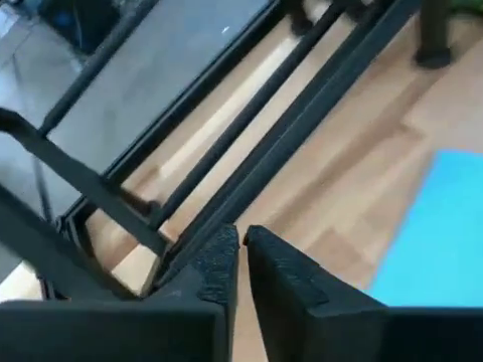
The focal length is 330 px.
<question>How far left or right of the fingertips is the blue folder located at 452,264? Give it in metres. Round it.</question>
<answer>right 0.15m</answer>
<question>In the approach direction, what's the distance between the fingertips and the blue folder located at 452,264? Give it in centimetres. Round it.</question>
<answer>roughly 8cm</answer>
